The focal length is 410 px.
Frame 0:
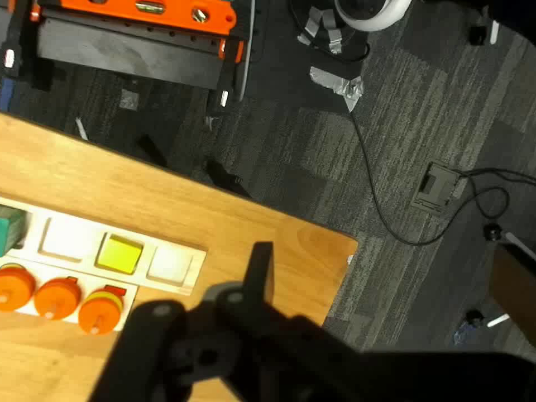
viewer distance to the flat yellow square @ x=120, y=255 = 40.6 cm
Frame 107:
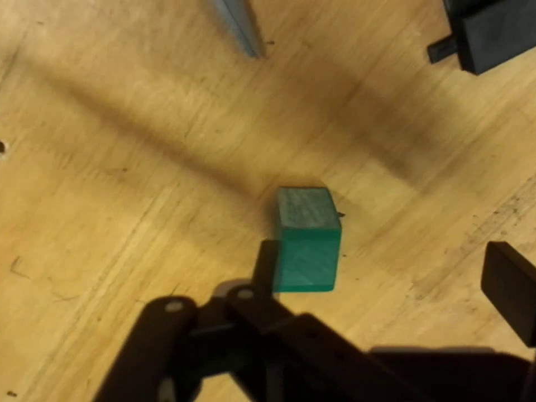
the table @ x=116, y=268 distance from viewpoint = 21.5 cm
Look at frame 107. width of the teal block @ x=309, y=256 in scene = 2.7 cm
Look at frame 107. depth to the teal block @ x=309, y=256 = 17.7 cm
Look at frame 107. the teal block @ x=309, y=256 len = 5.1 cm
